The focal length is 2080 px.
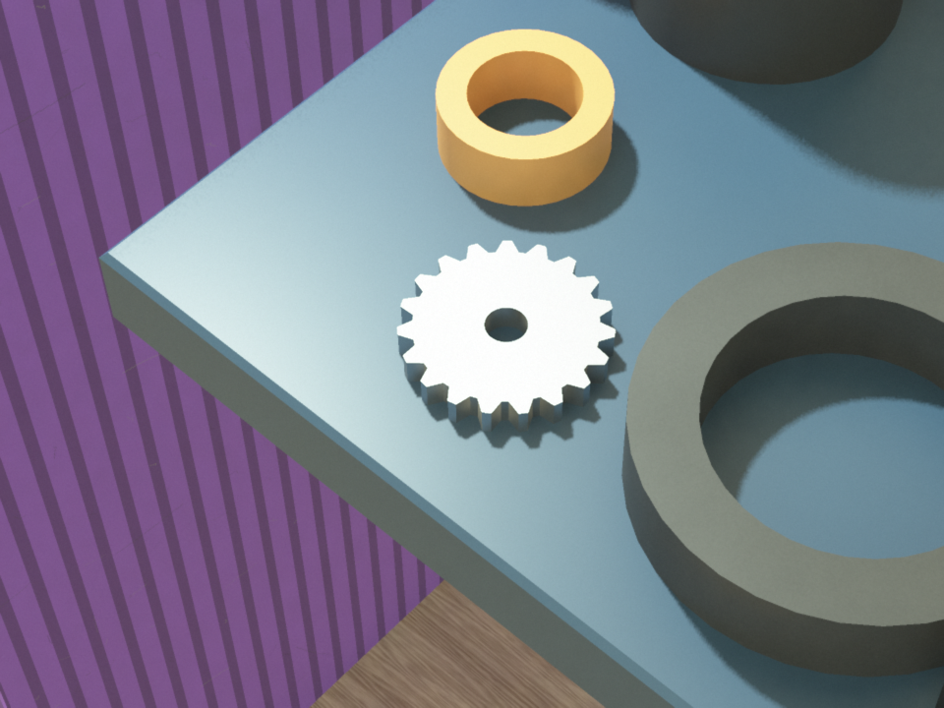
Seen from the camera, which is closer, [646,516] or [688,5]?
[646,516]

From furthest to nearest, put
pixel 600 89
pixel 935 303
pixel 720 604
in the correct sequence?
1. pixel 600 89
2. pixel 935 303
3. pixel 720 604

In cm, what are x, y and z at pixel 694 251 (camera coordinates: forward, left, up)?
(55.6, -6.0, 2.8)

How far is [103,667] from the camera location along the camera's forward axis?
3.451 feet

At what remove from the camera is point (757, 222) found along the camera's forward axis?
56.2cm

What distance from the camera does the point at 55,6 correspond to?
746 millimetres

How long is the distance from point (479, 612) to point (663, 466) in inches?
33.47

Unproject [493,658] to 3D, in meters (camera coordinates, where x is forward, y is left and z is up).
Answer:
(1.304, -0.013, -0.191)

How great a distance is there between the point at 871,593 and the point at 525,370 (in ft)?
0.353

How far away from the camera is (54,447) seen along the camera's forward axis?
0.906 metres

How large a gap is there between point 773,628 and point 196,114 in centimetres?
44.7

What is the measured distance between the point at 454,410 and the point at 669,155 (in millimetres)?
107

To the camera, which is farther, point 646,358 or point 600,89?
point 600,89

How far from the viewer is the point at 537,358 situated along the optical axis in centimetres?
52.5

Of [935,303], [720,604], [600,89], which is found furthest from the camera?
[600,89]

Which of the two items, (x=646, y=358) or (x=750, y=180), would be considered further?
(x=750, y=180)

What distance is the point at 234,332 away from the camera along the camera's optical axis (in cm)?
54.2

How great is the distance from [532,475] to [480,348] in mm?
36

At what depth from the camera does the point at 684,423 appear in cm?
49.4

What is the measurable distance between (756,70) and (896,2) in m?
0.046

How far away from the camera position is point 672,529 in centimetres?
47.6

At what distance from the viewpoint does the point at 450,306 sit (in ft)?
1.757

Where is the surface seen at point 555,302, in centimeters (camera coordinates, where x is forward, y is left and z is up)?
(53.6, -2.1, 1.3)
